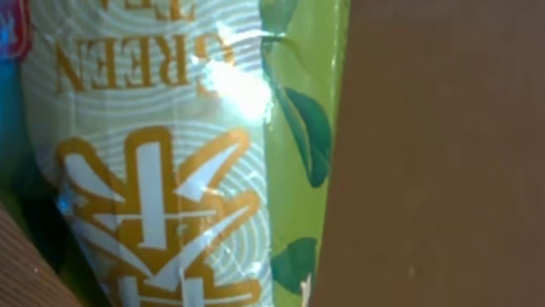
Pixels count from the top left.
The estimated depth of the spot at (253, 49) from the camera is 6.2cm.
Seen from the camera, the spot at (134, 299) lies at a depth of 6.1cm.
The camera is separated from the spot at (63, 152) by 5.8cm.
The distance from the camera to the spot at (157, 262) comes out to 6.0cm.
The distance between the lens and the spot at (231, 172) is 6.1cm.
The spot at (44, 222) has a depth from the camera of 6.3cm.
